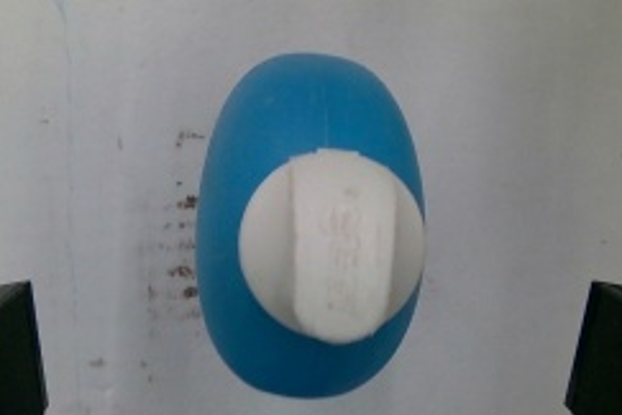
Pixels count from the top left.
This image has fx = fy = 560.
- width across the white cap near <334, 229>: 32 millimeters.
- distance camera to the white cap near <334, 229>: 88 millimeters.
